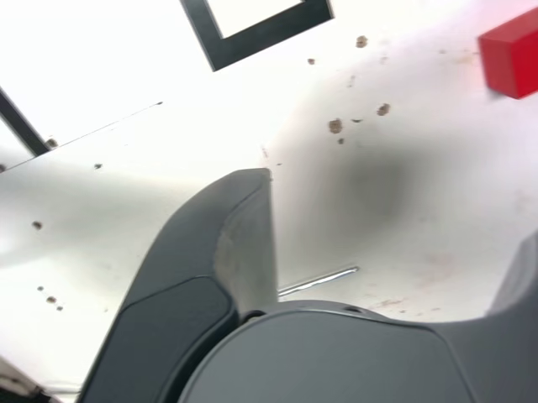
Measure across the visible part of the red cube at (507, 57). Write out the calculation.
Real span ≈ 5.0 cm
Endpoints: (507, 21), (507, 96)
Span in the image = 96 - 21 = 75 px
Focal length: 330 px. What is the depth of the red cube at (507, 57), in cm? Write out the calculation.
Distance from the camera = focal length · real span / span in the image = 330 · 5.0 / 75 = 22.0 cm
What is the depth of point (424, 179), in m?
0.295
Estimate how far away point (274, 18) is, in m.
0.234
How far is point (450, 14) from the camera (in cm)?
22.8
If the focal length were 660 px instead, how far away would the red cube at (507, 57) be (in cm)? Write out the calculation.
Distance from the camera = focal length · real span / span in the image = 660 · 5.0 / 75 = 44.0 cm
